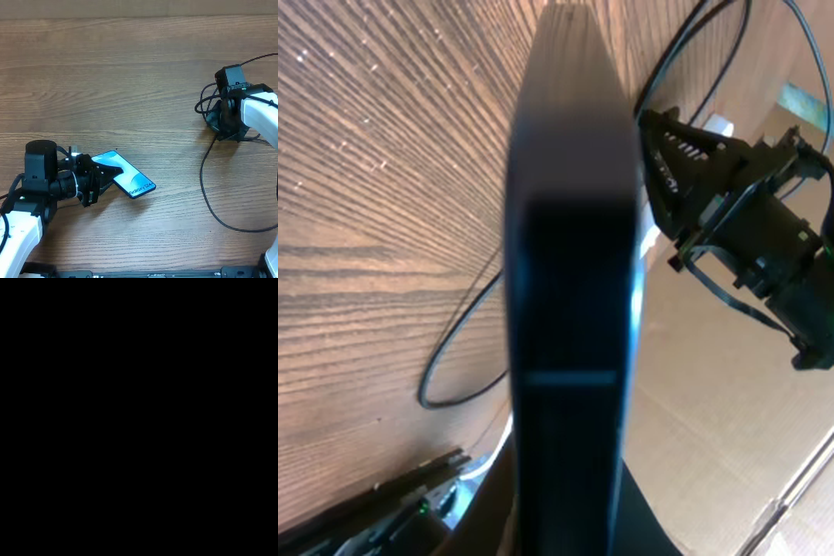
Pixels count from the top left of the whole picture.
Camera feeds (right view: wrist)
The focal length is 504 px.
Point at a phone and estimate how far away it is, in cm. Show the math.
Pixel: (570, 263)
Endpoints: (505, 280), (641, 280)
Size in pixels = 641 - 505 = 136 px
Physical size ≈ 1.3 cm
Depth = focal length * physical size / size in pixels = 504 * 1.3 / 136 = 4.8 cm
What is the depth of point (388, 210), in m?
0.204
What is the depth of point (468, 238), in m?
0.276
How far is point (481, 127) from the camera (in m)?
0.221
